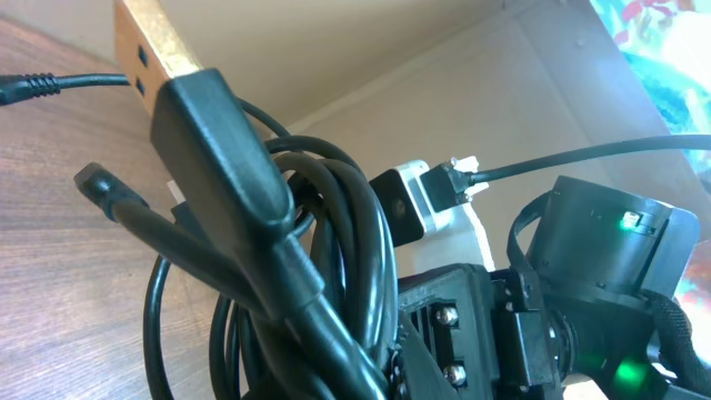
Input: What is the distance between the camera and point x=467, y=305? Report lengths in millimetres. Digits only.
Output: 144
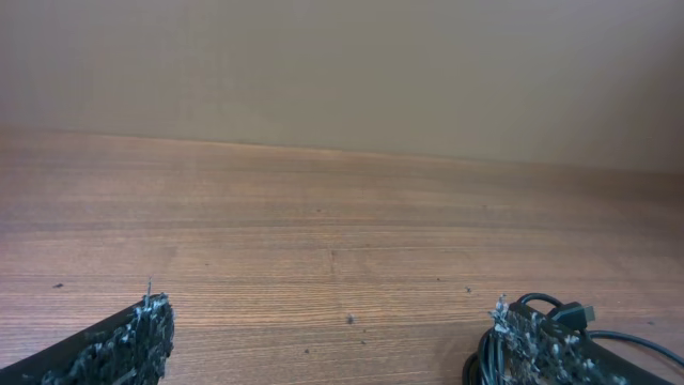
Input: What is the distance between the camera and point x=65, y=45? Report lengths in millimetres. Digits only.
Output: 495
